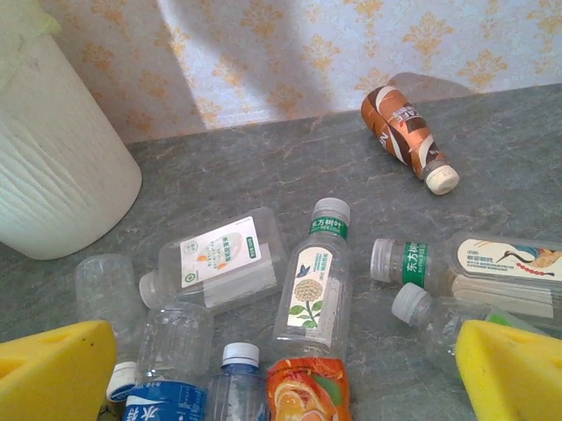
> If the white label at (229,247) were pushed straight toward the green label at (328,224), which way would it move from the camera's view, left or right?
right
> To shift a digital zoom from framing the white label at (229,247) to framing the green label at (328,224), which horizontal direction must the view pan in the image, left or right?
right
